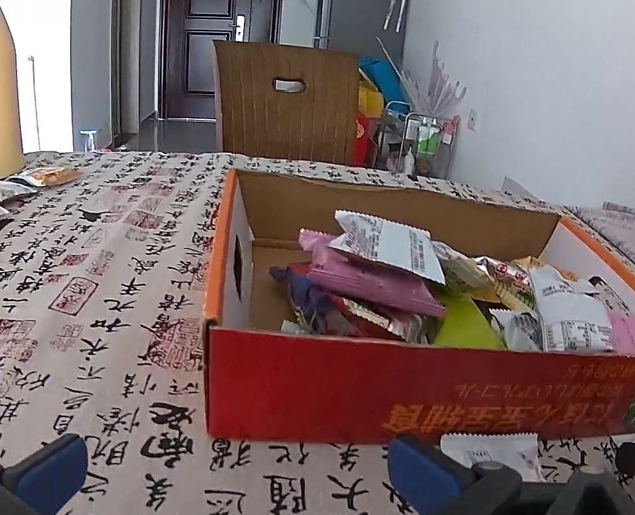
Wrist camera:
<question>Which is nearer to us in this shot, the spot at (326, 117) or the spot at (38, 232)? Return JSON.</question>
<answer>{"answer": "spot at (38, 232)"}</answer>
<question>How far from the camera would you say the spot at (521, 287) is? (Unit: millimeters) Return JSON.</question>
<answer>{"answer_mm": 344}</answer>
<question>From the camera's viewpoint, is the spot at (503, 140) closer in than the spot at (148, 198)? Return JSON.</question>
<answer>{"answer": false}</answer>
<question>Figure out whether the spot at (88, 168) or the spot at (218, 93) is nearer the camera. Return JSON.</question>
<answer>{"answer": "spot at (88, 168)"}</answer>
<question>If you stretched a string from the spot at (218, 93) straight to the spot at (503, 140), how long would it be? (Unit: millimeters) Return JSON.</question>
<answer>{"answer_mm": 1096}</answer>
